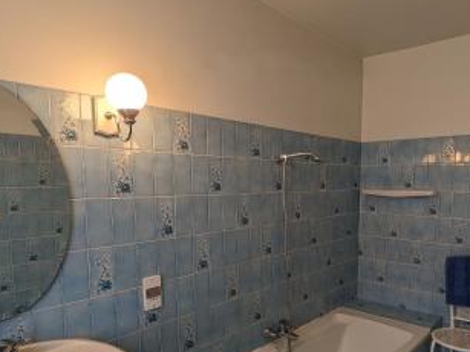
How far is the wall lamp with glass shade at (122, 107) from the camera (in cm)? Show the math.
Edge pixels: (122, 72), (123, 142)
Real size ≈ 27.8 cm
Size in pixels = √((123 − 122)² + (142 − 72)²) = 70 px
Focal length ≈ 360 px
Distance = focal length × real size / size in pixels = 360 × 27.8 / 70 = 143.0 cm
